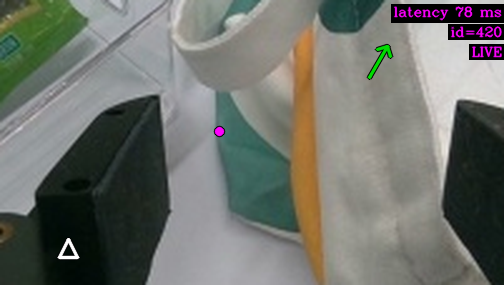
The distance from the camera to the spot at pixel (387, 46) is 150 mm.
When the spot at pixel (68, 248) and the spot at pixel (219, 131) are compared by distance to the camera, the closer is the spot at pixel (68, 248).
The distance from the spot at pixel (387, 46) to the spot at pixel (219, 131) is 127 mm.
